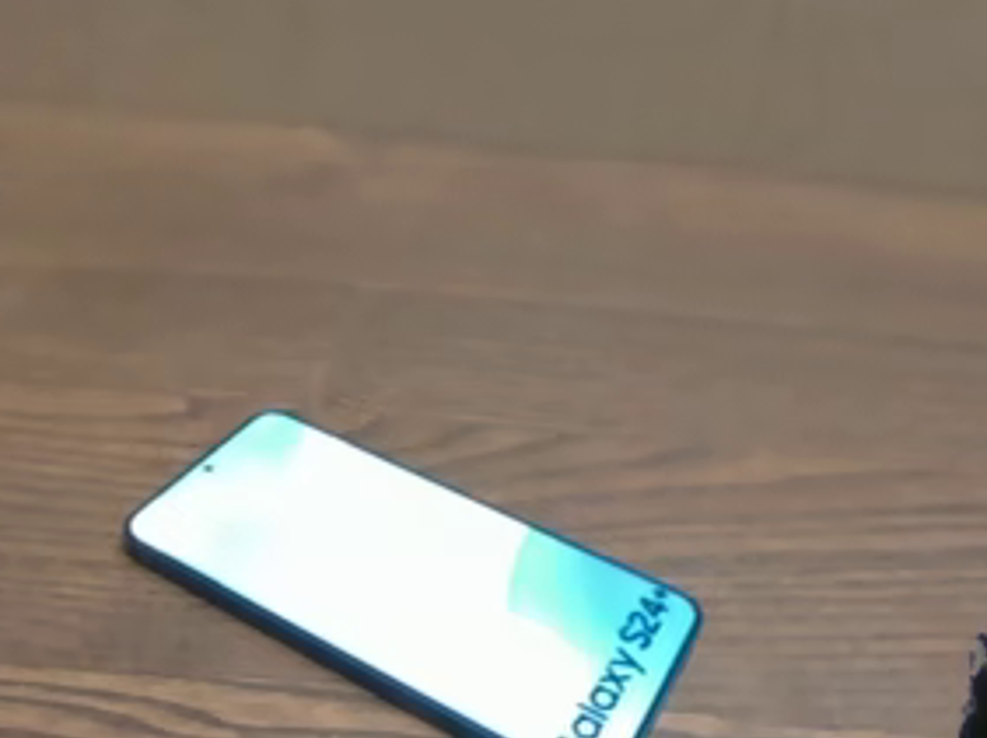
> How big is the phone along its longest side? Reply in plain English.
I'd say 15.4 cm.
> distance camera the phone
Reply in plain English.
The depth is 30.7 cm.
